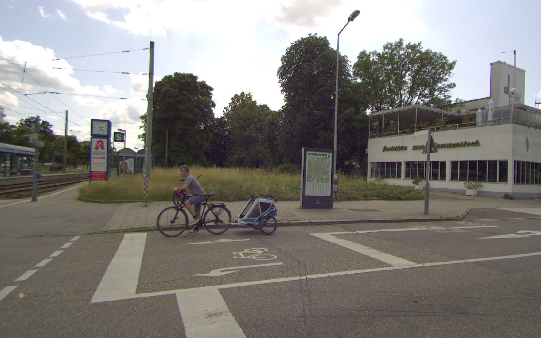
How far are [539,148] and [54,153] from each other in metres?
68.3

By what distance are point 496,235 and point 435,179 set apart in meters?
18.9

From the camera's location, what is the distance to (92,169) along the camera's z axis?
15534 mm

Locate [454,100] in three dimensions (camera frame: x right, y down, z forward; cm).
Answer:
(2557, -914, 4163)

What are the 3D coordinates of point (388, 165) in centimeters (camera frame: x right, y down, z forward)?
(1141, -37, 2912)

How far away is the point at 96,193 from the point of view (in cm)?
1274

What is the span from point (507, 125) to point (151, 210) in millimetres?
22924

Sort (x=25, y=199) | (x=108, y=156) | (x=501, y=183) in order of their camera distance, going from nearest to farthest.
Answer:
(x=25, y=199)
(x=108, y=156)
(x=501, y=183)

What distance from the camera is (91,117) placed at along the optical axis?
50.9 feet

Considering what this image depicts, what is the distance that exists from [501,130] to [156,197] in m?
22.4

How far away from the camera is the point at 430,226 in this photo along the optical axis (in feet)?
29.3

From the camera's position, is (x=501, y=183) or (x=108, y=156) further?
(x=501, y=183)

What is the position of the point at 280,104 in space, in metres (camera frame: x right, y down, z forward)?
(1.27, -7.92, 38.73)

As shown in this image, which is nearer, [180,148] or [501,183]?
[501,183]

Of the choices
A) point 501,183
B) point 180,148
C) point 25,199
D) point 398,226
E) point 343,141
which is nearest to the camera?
point 398,226

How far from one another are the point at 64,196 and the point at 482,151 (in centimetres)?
2562

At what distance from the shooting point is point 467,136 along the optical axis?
2260 cm

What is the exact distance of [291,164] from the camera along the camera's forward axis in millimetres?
45016

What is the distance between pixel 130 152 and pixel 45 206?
17.9m

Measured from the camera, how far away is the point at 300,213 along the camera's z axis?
10.1 metres

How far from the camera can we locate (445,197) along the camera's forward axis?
17.8 metres

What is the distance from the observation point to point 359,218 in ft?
33.3

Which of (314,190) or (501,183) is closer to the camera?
(314,190)
